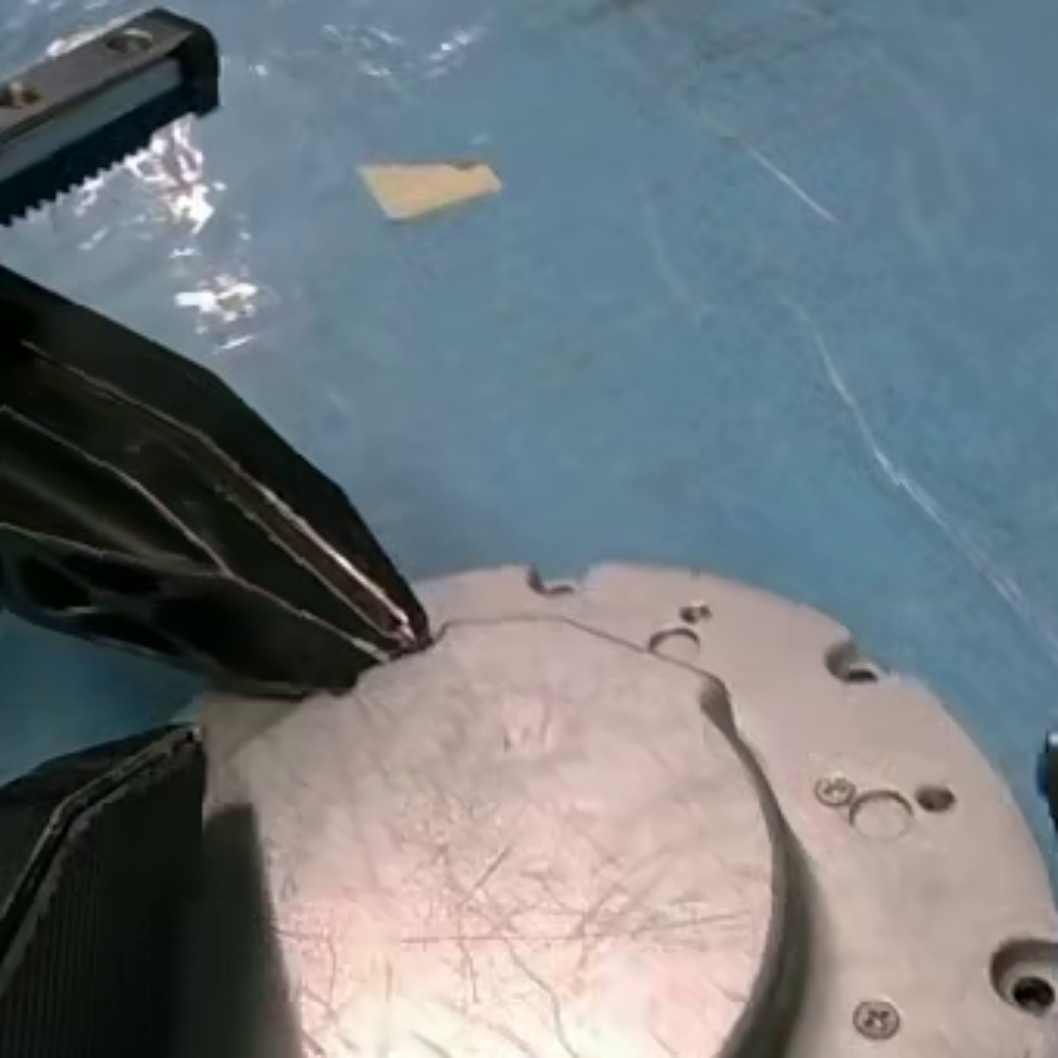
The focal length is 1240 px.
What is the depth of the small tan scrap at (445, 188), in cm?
27.5
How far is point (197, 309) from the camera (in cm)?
24.5
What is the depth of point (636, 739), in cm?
10.3
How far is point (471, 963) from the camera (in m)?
0.09
